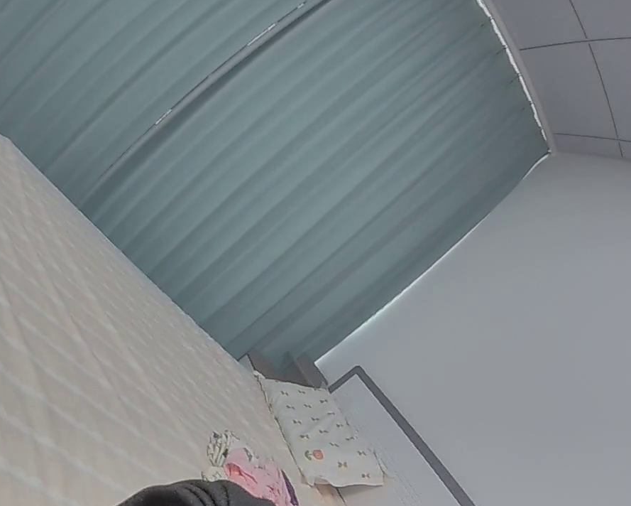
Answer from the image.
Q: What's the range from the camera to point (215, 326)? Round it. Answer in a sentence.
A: Along the camera's viewing axis, point (215, 326) is 2.0 meters out.
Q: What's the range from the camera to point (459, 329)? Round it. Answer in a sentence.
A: Along the camera's viewing axis, point (459, 329) is 1.9 meters out.
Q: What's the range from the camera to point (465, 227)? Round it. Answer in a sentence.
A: Along the camera's viewing axis, point (465, 227) is 2.5 meters out.
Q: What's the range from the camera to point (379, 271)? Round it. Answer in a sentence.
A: Along the camera's viewing axis, point (379, 271) is 2.3 meters out.
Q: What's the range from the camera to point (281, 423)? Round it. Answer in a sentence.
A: Along the camera's viewing axis, point (281, 423) is 1.5 meters out.
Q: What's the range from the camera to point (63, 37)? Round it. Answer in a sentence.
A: Along the camera's viewing axis, point (63, 37) is 1.4 meters out.
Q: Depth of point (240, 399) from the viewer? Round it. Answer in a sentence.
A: The camera sees point (240, 399) at a depth of 1.3 meters.
